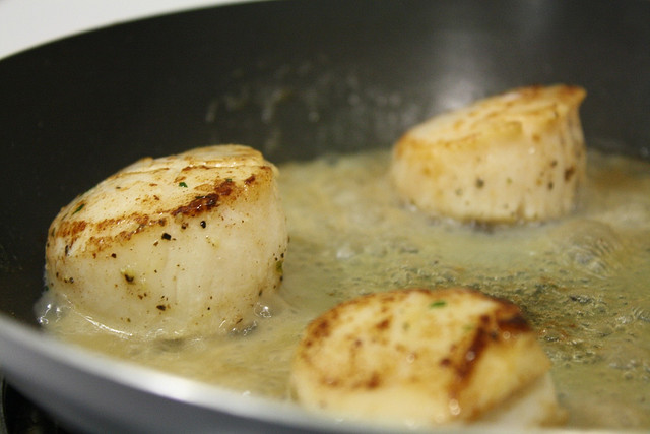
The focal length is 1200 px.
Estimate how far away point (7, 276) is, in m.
0.237
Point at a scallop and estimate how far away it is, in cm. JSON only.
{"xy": [425, 361], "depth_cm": 18.9}
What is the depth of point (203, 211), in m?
0.225
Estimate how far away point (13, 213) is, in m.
0.248
